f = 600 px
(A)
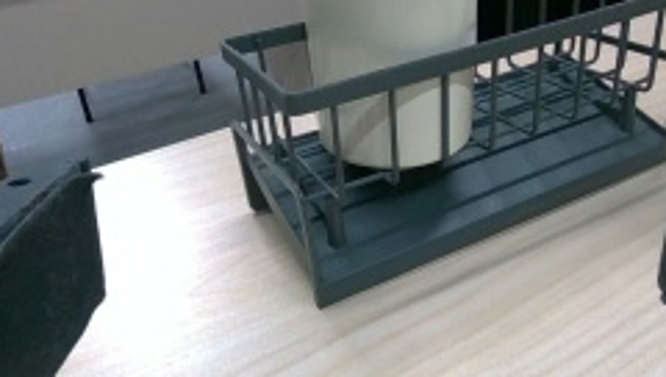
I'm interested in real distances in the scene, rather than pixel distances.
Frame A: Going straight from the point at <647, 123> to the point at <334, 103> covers 22.2 centimeters.
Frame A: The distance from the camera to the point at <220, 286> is 30.0 centimeters.
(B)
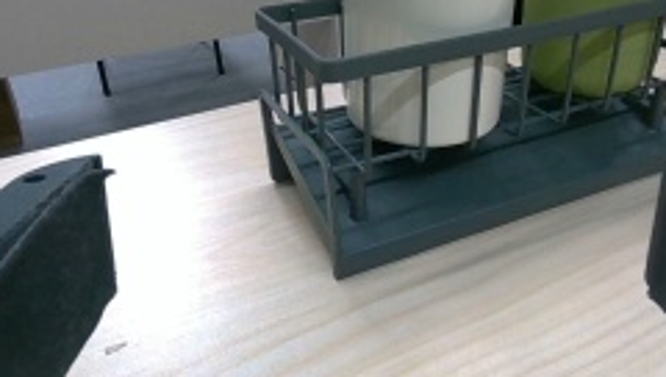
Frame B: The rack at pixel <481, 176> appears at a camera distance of 31.2 centimeters.
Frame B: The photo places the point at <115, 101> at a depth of 203.9 centimeters.
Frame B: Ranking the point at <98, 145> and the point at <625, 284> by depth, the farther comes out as the point at <98, 145>.
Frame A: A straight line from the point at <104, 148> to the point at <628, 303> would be 183.7 centimeters long.
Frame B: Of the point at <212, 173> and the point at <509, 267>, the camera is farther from the point at <212, 173>.
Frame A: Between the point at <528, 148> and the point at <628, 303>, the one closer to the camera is the point at <628, 303>.
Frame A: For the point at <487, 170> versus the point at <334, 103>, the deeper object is the point at <487, 170>.
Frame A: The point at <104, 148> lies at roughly 188.4 centimeters from the camera.
